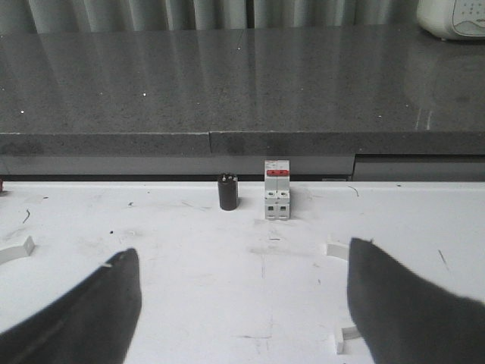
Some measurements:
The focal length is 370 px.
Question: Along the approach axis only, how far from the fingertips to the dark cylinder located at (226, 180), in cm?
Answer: 40.8 cm

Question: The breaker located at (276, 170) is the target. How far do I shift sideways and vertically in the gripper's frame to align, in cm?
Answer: right: 4.6 cm and down: 10.8 cm

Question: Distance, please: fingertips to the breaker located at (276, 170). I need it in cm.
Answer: 40.8 cm

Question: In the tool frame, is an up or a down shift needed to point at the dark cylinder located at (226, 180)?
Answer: down

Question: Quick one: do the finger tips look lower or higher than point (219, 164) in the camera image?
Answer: lower

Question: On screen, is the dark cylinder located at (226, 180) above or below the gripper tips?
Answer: above

